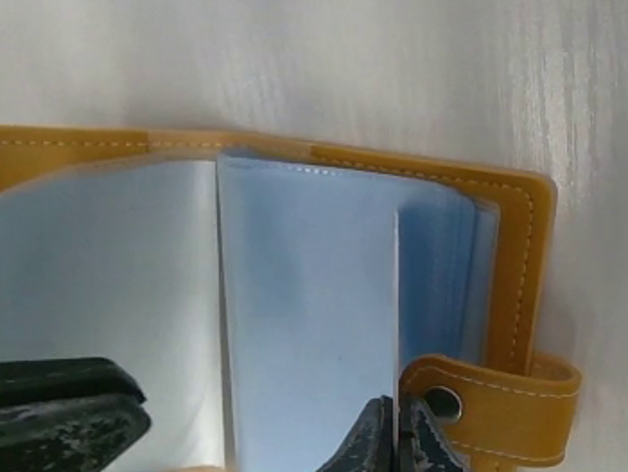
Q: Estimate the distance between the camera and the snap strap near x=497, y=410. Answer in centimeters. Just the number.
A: 14.7
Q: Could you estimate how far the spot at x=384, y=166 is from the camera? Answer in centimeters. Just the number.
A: 16.2
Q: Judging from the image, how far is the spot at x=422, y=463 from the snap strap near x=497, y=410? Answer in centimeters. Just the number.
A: 5.4
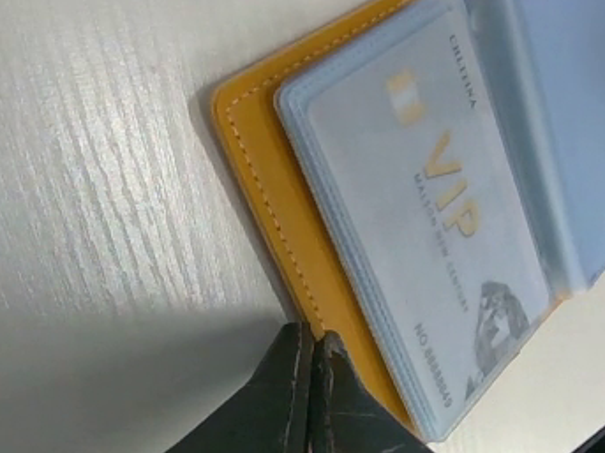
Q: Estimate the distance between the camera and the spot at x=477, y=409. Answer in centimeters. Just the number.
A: 19.1
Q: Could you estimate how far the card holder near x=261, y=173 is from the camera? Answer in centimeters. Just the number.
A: 13.8
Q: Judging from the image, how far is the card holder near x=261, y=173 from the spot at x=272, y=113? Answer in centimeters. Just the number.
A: 1.2
